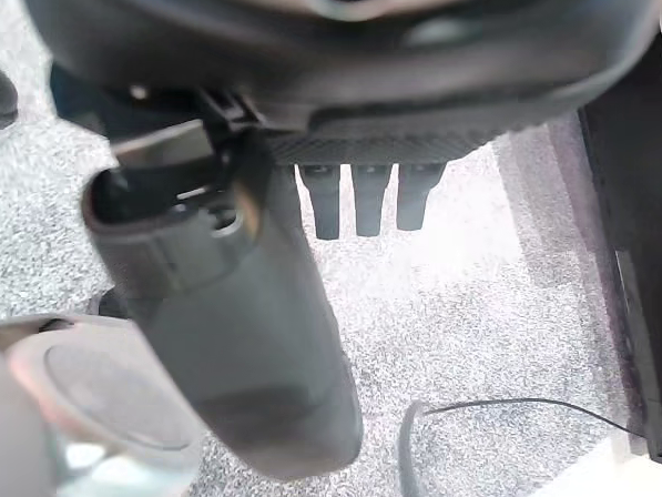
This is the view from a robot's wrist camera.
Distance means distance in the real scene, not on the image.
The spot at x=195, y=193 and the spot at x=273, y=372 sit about 4.3 cm from each other.
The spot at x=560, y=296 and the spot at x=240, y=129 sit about 65.4 cm from each other.
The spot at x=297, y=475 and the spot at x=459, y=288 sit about 47.1 cm from each other.
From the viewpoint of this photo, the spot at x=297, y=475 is 10.3 cm away.
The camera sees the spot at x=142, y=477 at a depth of 11.6 cm.
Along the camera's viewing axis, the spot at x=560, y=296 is 56.4 cm out.
